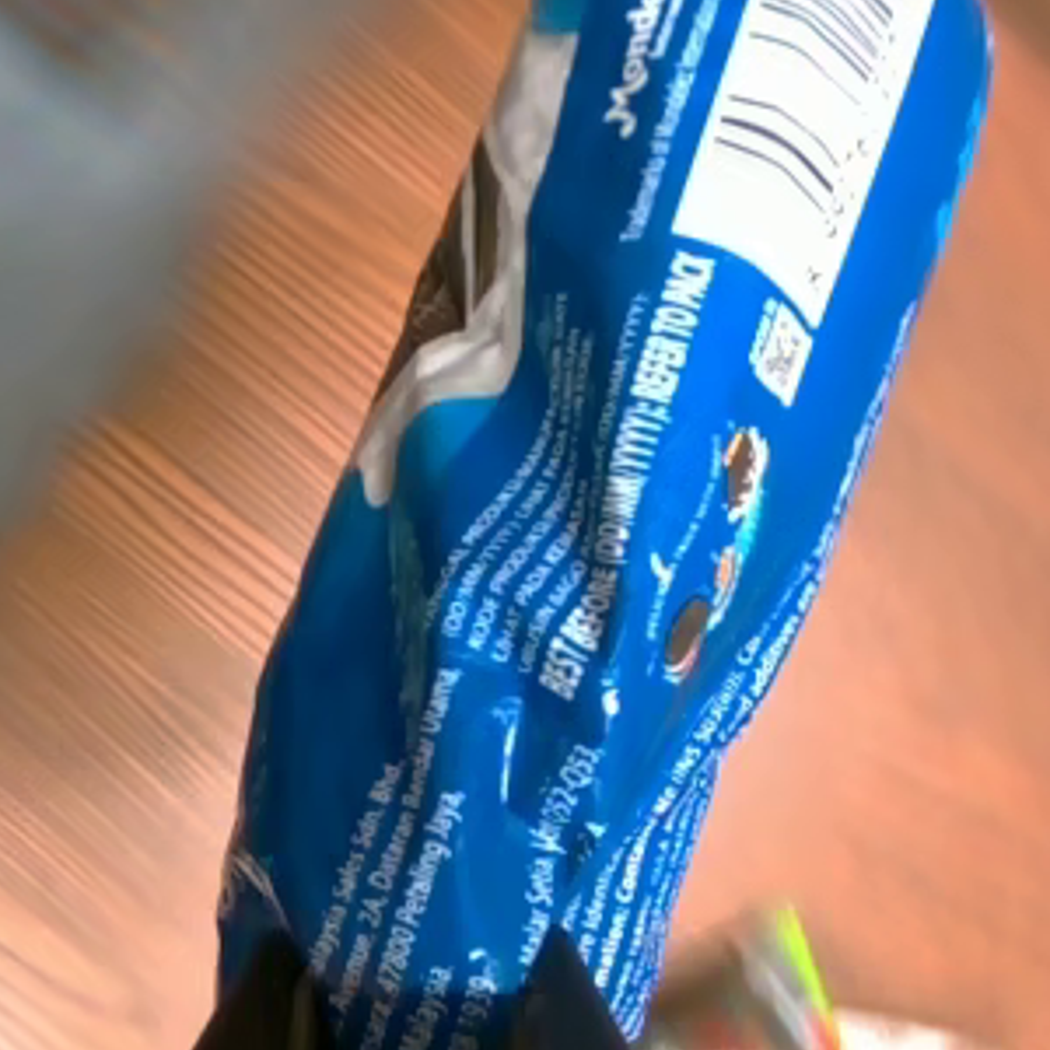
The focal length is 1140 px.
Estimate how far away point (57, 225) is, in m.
0.397
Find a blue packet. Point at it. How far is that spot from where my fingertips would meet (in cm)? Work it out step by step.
Where the fingertips would meet: pixel (377, 995), depth ~ 9.5 cm
Blue packet: pixel (575, 540), depth ~ 8.3 cm
Forward = object depth - fingertip depth = 8.3 - 9.5 = -1.2 cm
Right of the fingertips ~ 1.5 cm
Down from the fingertips ~ -3.7 cm
Straight-line distance = sqrt(forward**2 + right**2 + down**2) = sqrt((-1.2)**2 + 1.5**2 + (-3.7)**2) = 4.2 cm
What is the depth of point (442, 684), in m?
0.080
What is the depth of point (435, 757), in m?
0.080
